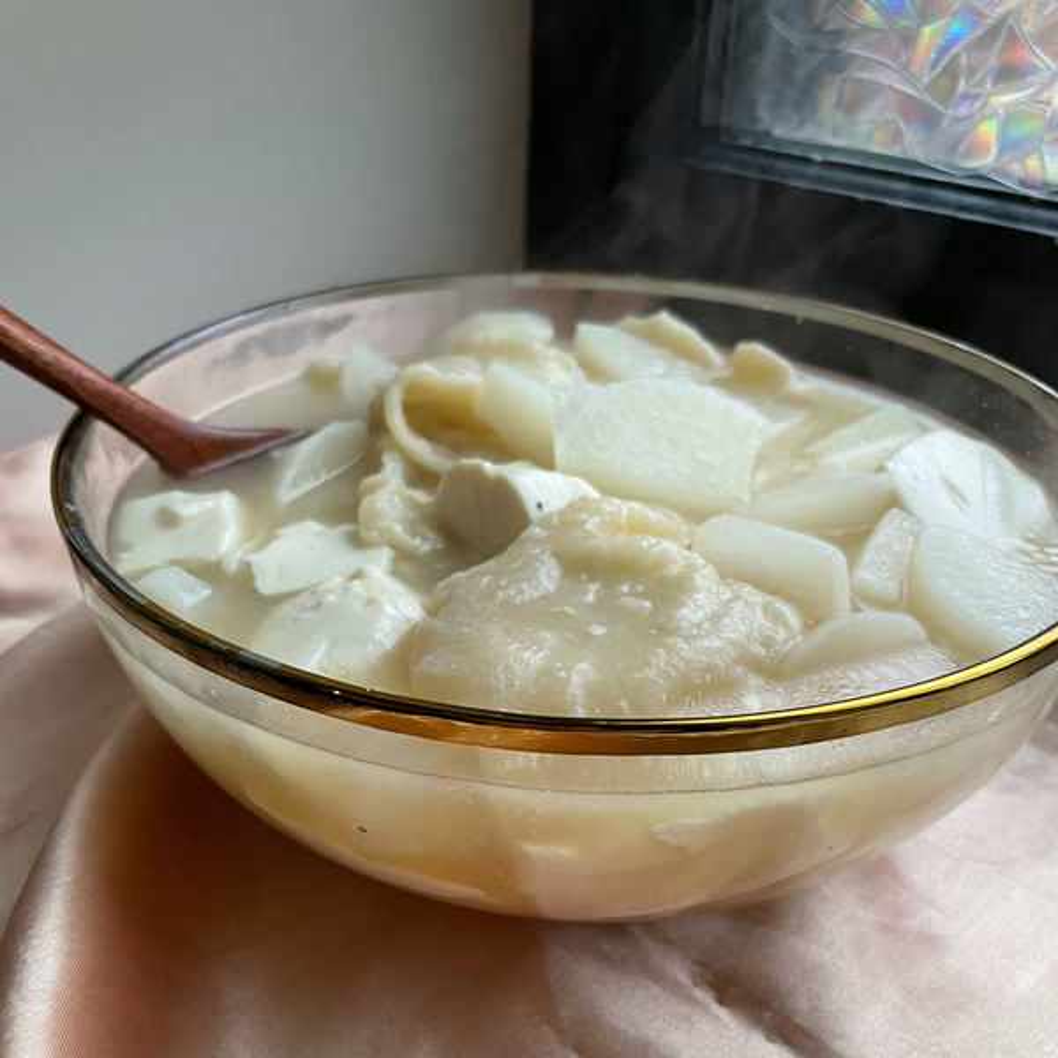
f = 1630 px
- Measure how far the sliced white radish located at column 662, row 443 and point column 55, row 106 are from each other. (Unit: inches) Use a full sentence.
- The actual distance between the sliced white radish located at column 662, row 443 and point column 55, row 106 is close to 8.1 in.
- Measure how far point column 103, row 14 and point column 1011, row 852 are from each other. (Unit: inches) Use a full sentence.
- The actual distance between point column 103, row 14 and point column 1011, row 852 is close to 12.4 in.
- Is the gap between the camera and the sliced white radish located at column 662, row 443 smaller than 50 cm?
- Yes
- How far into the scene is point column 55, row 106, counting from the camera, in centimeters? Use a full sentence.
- The distance between the lens and point column 55, row 106 is 43.8 cm.
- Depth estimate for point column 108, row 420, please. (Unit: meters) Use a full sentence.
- The estimated depth of point column 108, row 420 from the camera is 0.347 m.
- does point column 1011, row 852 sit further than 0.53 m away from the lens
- No
